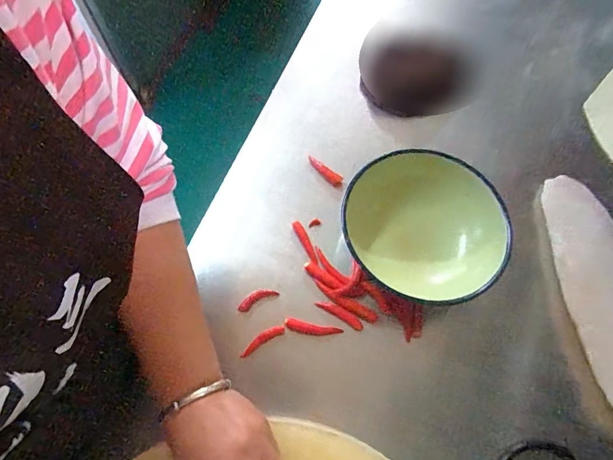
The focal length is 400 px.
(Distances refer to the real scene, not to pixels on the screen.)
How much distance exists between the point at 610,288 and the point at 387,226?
26.3cm

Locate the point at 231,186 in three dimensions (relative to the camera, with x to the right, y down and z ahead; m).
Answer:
(-0.101, -0.058, 0.536)

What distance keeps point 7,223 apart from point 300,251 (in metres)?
0.315

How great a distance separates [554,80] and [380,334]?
0.559 meters

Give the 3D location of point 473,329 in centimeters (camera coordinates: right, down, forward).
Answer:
(19.1, 11.4, 45.7)

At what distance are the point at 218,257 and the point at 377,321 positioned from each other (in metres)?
0.207

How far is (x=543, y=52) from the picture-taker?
672mm

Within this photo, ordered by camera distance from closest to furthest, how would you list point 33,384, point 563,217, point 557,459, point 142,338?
point 33,384, point 142,338, point 557,459, point 563,217

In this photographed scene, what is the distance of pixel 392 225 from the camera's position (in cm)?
45.6

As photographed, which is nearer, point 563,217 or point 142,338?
point 142,338

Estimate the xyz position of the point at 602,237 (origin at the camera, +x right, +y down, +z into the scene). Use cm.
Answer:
(36.2, 0.9, 48.8)

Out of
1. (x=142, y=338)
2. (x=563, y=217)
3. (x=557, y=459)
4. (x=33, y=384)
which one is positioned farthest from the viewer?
(x=563, y=217)

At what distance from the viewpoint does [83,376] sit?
0.284 m

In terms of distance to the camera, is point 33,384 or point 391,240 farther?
point 391,240

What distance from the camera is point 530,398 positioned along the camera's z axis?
43.4 centimetres

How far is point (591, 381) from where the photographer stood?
42.9 cm

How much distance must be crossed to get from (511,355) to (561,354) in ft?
0.172

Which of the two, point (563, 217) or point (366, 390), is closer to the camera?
point (366, 390)

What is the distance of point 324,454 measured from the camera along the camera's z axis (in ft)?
1.136

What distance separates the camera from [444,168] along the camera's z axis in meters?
0.450

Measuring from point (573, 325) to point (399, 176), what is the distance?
0.258 m

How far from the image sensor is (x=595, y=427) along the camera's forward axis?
0.418 meters

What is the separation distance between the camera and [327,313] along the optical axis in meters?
0.464
